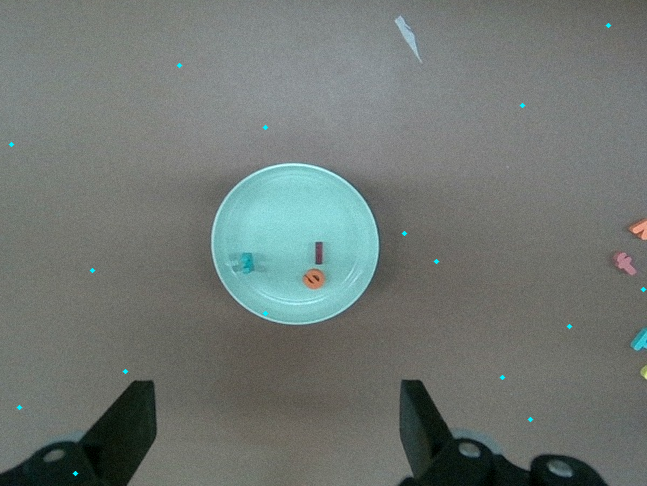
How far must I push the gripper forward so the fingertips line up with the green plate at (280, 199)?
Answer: The along-axis distance from the fingertips to the green plate at (280, 199) works out to 342 mm.
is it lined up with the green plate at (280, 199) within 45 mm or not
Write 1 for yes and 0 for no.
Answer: 0
